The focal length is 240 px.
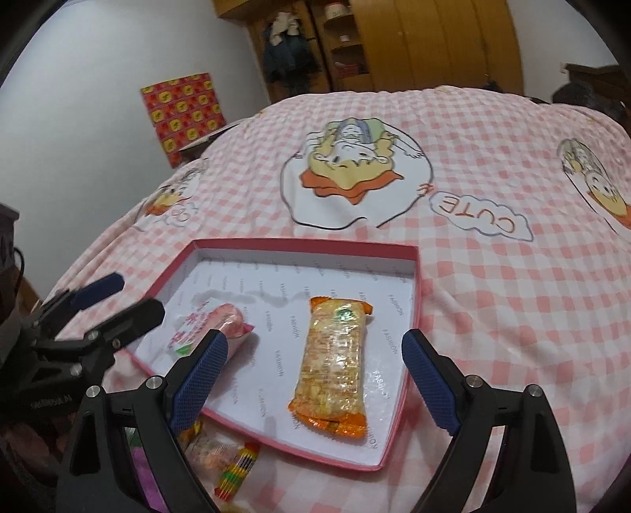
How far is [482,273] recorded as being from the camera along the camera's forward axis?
187 millimetres

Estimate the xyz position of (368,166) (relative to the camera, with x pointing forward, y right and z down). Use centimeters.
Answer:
(36.5, 8.5, -16.0)

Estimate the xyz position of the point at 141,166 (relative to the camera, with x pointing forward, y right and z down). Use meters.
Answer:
(1.357, -1.301, -0.733)

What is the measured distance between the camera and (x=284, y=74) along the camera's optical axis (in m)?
2.161

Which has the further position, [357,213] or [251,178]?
[251,178]

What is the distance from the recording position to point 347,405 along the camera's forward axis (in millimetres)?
127

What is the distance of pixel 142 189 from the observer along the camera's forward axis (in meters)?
1.407

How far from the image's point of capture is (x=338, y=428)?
0.121 metres

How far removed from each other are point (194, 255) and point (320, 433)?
270 mm

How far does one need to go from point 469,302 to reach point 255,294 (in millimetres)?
199

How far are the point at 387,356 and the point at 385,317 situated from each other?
0.114 ft

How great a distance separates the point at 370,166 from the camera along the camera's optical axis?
366 mm

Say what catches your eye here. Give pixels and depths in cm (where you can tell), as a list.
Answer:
- orange cracker packet [333,361]: 14.8 cm
- striped candy roll [237,470]
- pink-and-white spouted drink pouch [221,322]: 17.8 cm

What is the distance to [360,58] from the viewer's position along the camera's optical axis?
1946mm

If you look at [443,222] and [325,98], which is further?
[325,98]

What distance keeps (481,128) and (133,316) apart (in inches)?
22.72

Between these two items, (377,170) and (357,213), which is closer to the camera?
(357,213)

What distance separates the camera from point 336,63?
2065 mm
